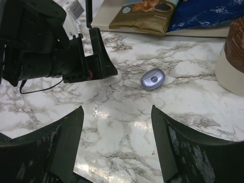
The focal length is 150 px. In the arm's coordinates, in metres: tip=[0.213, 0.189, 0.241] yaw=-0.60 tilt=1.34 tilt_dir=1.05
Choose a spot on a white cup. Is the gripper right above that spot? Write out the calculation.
White cup: pixel (232, 57)
Where the gripper would land: (151, 142)
Offset right in the image ~ 0.169 m
Offset up in the image ~ 0.118 m
Image right, in the arm's axes = (cos(yaw), sin(yaw)) = (cos(-0.60), sin(-0.60)) = (0.825, -0.565)
Image up, in the arm's axes = (-sin(yaw), cos(yaw)) = (0.565, 0.825)
Move = offset right * image right + offset up * image up = 0.169 * (0.825, -0.565) + 0.118 * (0.565, 0.825) = (0.206, 0.002) m
Goal = tip + move = (0.213, 0.189) + (0.206, 0.002) = (0.419, 0.191) m
Distance to move = sqrt(0.206**2 + 0.002**2) = 0.206 m
Lined up (within 0.02 m)? 0.206 >= 0.02, so no
